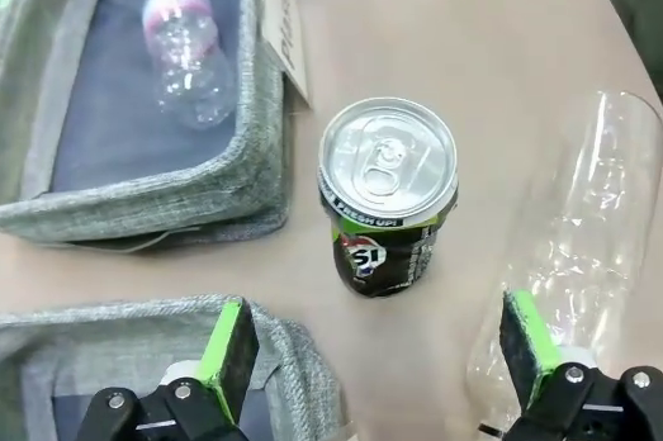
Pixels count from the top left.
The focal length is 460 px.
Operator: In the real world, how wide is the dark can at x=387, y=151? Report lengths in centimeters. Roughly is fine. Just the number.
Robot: 5
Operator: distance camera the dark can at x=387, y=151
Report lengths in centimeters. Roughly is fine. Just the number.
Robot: 18
